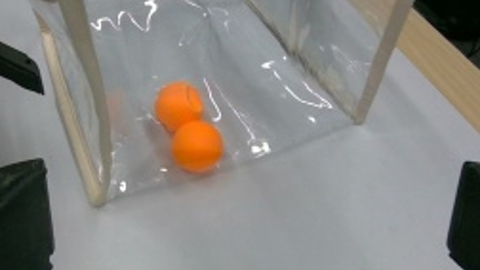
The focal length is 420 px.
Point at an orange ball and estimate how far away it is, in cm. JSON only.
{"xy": [197, 139], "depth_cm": 30.9}
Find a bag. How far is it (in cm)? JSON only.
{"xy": [252, 10], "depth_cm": 46.2}
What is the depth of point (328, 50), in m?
0.431
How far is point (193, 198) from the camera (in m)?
0.319
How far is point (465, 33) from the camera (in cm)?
147.5
